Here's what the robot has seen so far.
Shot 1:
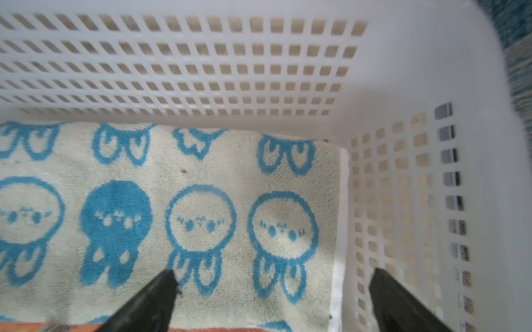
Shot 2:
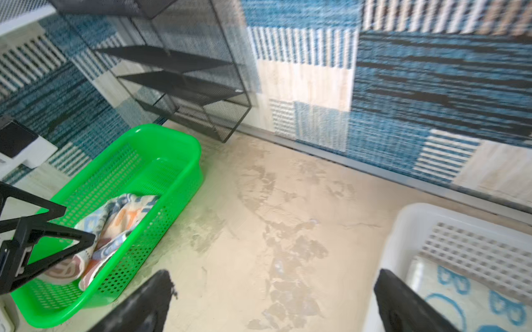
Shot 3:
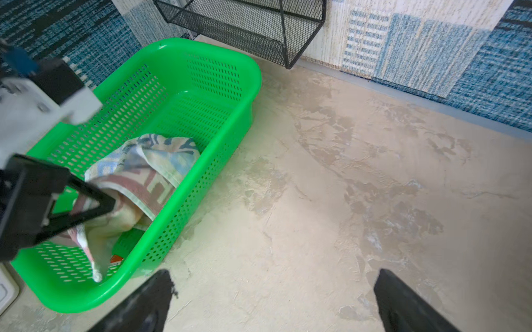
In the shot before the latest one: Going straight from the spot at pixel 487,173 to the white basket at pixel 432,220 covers 18.2 cm.
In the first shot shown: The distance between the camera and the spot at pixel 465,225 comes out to 9.7 cm.
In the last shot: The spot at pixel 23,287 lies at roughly 33.7 cm from the camera.
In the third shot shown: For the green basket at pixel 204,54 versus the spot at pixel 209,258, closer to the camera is the spot at pixel 209,258.
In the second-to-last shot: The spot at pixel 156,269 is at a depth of 43.3 cm.
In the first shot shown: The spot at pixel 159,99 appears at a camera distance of 16.6 cm.
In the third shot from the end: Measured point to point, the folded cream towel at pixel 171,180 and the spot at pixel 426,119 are 16.7 cm apart.
